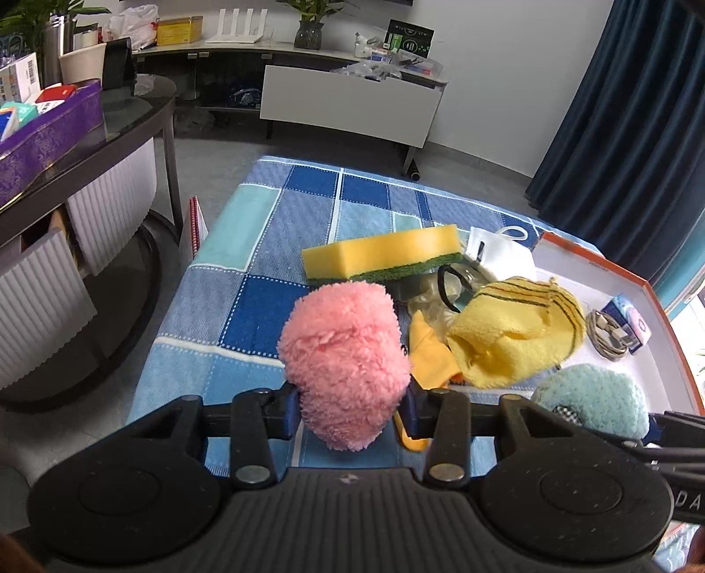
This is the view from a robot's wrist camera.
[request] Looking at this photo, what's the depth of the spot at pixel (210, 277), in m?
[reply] 0.238 m.
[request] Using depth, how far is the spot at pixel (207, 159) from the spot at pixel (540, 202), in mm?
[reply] 1548 mm.
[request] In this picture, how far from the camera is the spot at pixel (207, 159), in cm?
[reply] 109.4 cm.
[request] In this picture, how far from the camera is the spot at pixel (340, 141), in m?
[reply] 1.383 m.
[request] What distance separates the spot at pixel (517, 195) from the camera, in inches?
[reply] 59.4 in.
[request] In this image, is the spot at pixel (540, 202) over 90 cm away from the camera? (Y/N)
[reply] Y.
